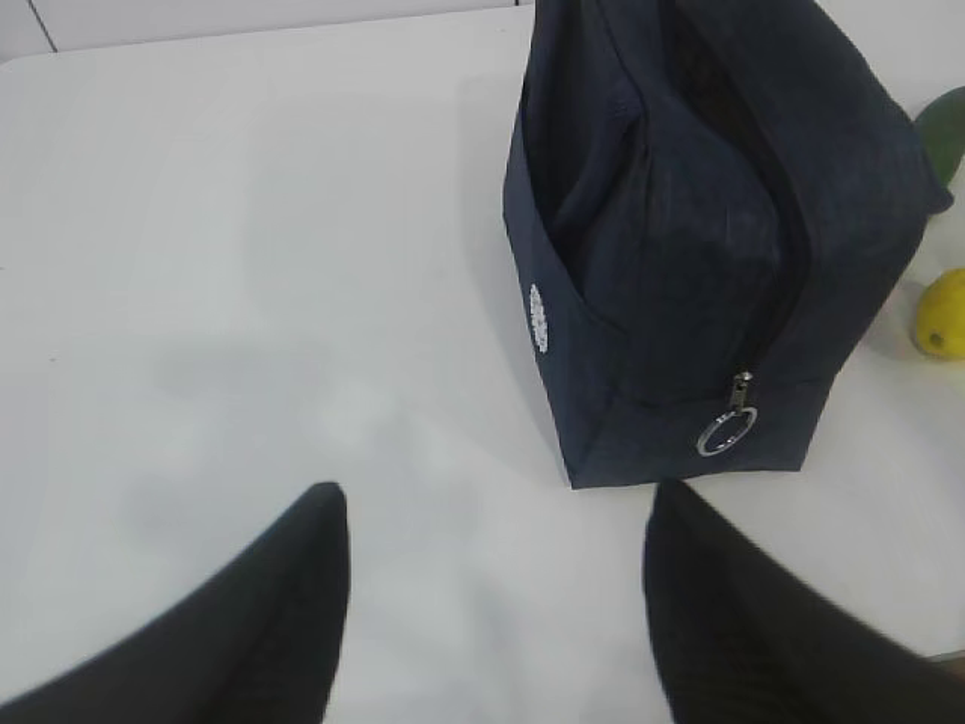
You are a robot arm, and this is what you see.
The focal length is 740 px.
Along the gripper's own axes, the bag seen at (710, 227) is offset from the fingertips by 7.3 cm right, 1.9 cm up and 14.3 cm forward.
